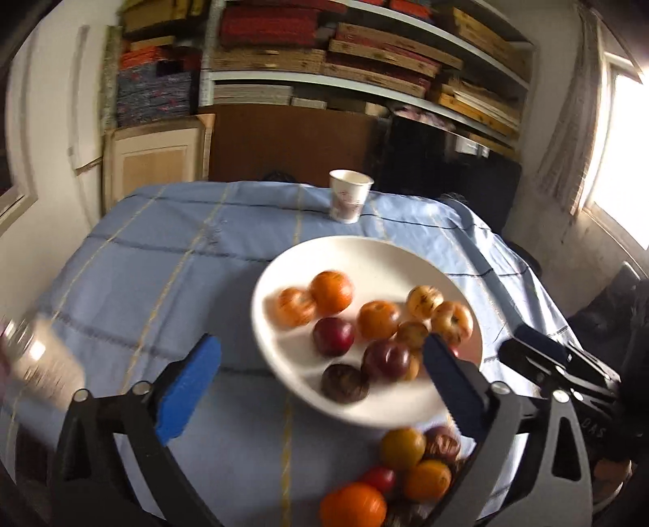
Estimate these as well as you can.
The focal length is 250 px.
| point (x=291, y=415) depth value (m) | 0.185 |
| point (x=482, y=284) depth value (m) | 0.371 |
| point (x=168, y=170) depth value (m) | 1.009 |
| point (x=476, y=218) depth value (m) | 0.550 |
